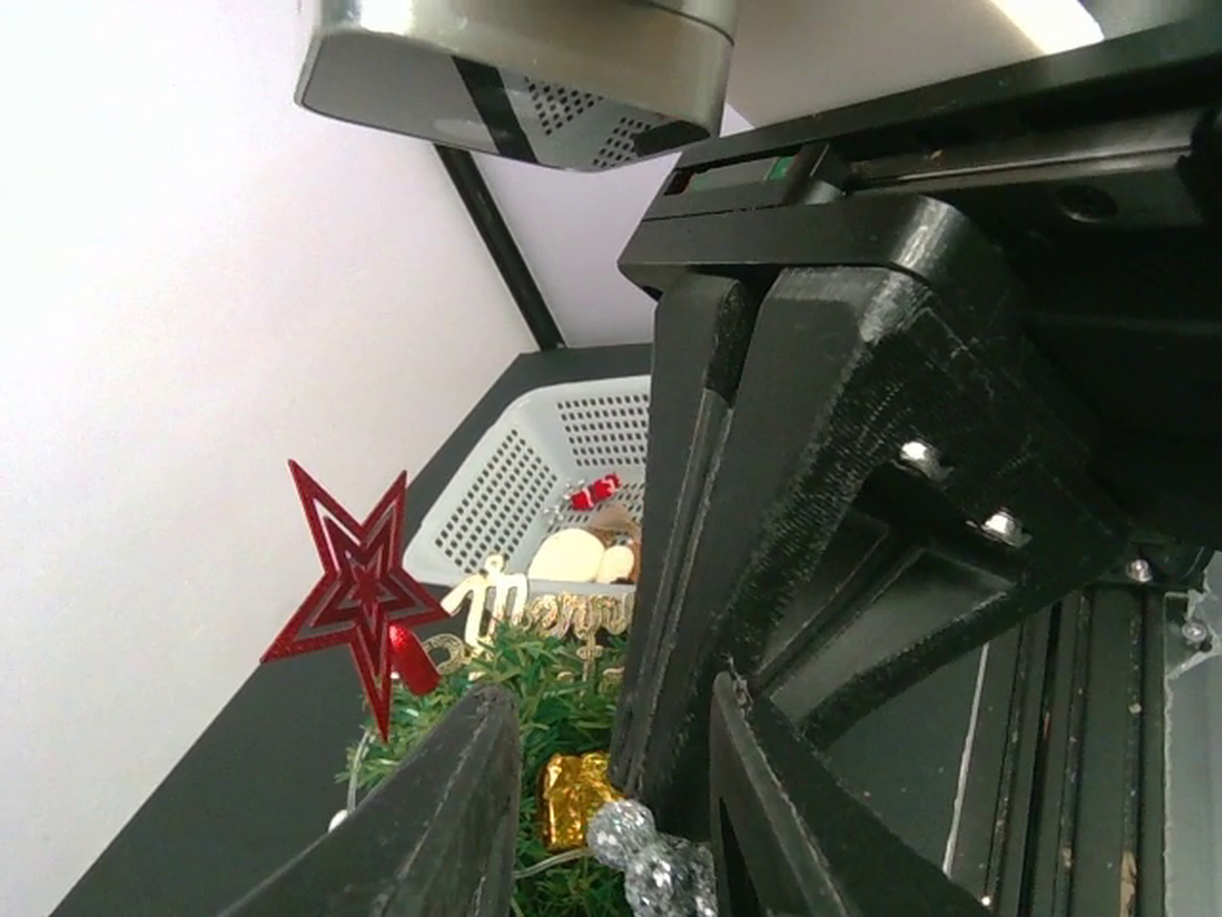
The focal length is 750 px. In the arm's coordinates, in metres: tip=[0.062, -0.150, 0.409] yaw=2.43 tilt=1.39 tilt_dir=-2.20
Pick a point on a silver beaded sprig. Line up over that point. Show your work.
Silver beaded sprig: at (669, 870)
Where the gripper would land: (647, 763)
Offset right in the image ≈ 0.000 m
Offset up in the image ≈ -0.011 m
Image right, in the arm's axes = (cos(yaw), sin(yaw)) = (cos(2.43), sin(2.43)) = (-0.757, 0.653)
Image up, in the arm's axes = (-sin(yaw), cos(yaw)) = (-0.653, -0.757)
Move = offset right · image right + offset up · image up = 0.000 · (-0.757, 0.653) + (-0.011) · (-0.653, -0.757) = (0.007, 0.008) m
New position = tip + move = (0.062, -0.150) + (0.007, 0.008) = (0.069, -0.142) m
Length of the move = √(0.007² + 0.008²) = 0.011 m
Lined up to begin with (within 0.02 m)? 0.011 < 0.02, so yes
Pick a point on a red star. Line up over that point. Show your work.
Red star: at (363, 606)
Where the gripper would land: (647, 763)
Offset right in the image ≈ -0.113 m
Offset up in the image ≈ 0.106 m
Image right, in the arm's axes = (cos(yaw), sin(yaw)) = (cos(2.43), sin(2.43)) = (-0.757, 0.653)
Image up, in the arm's axes = (-sin(yaw), cos(yaw)) = (-0.653, -0.757)
Move = offset right · image right + offset up · image up = -0.113 · (-0.757, 0.653) + 0.106 · (-0.653, -0.757) = (0.016, -0.154) m
New position = tip + move = (0.062, -0.150) + (0.016, -0.154) = (0.078, -0.304) m
Length of the move = √(0.016² + (-0.154)²) = 0.155 m
Lined up to begin with (within 0.02 m)? 0.155 ≥ 0.02, so no
